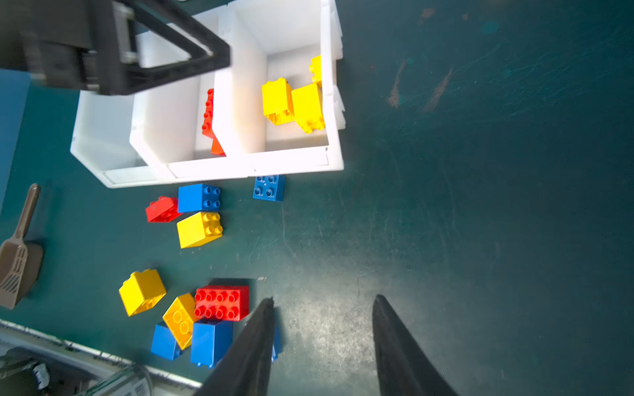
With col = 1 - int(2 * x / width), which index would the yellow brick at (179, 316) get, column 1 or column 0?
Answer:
Column 1
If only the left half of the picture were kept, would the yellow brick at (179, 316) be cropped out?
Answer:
No
